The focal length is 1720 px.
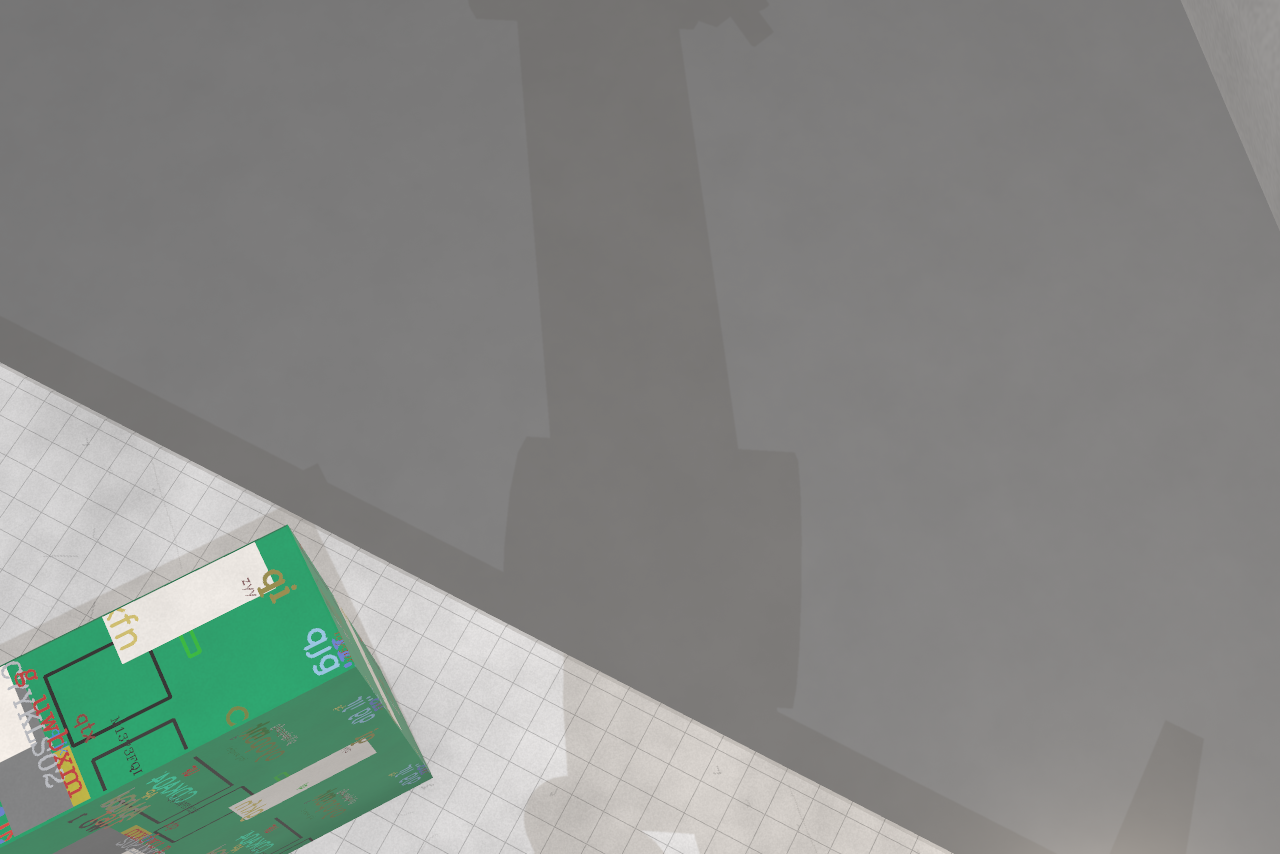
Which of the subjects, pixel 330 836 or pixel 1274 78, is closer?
pixel 1274 78

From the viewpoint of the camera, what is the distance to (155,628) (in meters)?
0.542

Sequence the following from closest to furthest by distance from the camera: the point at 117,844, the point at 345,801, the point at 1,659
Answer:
the point at 117,844 → the point at 345,801 → the point at 1,659

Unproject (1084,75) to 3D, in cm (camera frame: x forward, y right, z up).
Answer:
(156.9, 40.5, 32.1)

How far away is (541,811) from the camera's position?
710 millimetres

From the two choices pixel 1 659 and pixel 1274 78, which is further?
pixel 1 659

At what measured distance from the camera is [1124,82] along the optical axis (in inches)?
61.64

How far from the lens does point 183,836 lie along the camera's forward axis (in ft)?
1.989

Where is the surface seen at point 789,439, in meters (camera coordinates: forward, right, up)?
(1.441, 0.125, -0.010)

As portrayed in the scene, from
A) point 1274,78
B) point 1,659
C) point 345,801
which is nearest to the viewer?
point 1274,78

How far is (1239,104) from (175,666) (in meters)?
0.438

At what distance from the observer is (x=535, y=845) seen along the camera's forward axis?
0.705 m

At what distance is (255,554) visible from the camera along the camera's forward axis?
55.1 centimetres

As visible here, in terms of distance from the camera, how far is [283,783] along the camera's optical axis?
2.005 feet

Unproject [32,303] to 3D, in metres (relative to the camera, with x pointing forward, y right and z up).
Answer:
(1.499, -0.529, 0.108)

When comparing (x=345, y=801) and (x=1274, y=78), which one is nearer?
(x=1274, y=78)

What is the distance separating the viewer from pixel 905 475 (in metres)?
1.428

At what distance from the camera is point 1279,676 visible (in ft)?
4.464

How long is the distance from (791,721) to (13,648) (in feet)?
2.424

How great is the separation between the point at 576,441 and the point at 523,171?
26.5cm

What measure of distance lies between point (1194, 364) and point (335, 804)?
100.5 centimetres

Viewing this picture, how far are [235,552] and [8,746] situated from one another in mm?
90

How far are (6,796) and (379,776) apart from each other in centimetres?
17.4
